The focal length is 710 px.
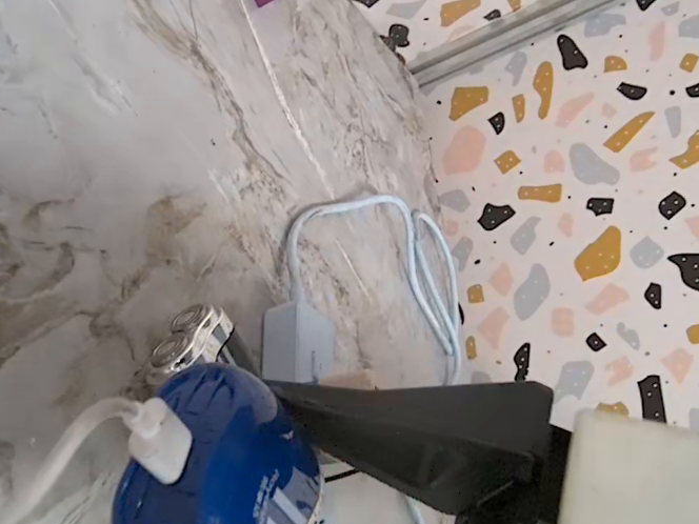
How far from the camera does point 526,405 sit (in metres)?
0.184

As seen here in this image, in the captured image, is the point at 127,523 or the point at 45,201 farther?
the point at 45,201

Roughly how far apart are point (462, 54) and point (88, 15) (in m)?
0.621

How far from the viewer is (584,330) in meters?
0.807

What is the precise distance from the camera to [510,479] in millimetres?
190

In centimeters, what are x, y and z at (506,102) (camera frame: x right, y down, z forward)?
(18.8, -18.2, 90.0)

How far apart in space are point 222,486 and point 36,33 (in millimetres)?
257

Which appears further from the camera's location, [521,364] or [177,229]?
[521,364]

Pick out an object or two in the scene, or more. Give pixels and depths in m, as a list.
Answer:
- white plug [163, 445]: 0.144 m

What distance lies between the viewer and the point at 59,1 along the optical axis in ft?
1.123

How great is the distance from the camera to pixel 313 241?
0.526 meters

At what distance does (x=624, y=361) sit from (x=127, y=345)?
61.2 centimetres

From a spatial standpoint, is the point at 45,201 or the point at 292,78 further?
the point at 292,78

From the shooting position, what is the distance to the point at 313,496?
174mm

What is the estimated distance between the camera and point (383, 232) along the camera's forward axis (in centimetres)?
66.0

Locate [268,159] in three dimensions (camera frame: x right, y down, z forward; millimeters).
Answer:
(-60, -66, 497)

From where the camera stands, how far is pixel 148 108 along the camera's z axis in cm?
38.4

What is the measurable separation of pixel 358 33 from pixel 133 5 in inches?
14.92
